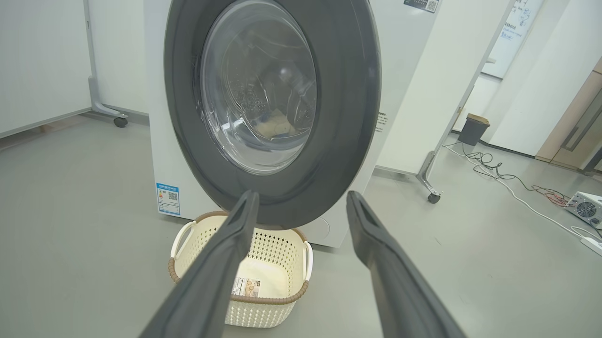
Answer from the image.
**what depth is the surface at (421, 99) at
(in millimeters) Answer in JSON.**
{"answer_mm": 1181}

**what depth is the surface at (557, 83) at
(in millimeters) Answer in JSON.**
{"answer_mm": 2872}

**what depth is the surface at (353, 264) at
(in millimeters) Answer in JSON.**
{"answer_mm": 732}

**what depth is the surface at (497, 130) at
(in millimeters) Answer in JSON.**
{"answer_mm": 3222}

**what depth is the surface at (382, 242) at
(in millimeters) Answer in JSON.**
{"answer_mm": 74}

**what depth is the surface at (539, 231) at
(in millimeters) Answer in JSON.**
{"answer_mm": 1253}

**How far is the surface at (382, 242) away from the surface at (539, 231) in millimeters? Answer in JSON.**
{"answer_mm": 1812}

**Guess how far the surface at (86, 129) is from the lens. (in millimeters) Answer in JSON.**
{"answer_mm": 1140}

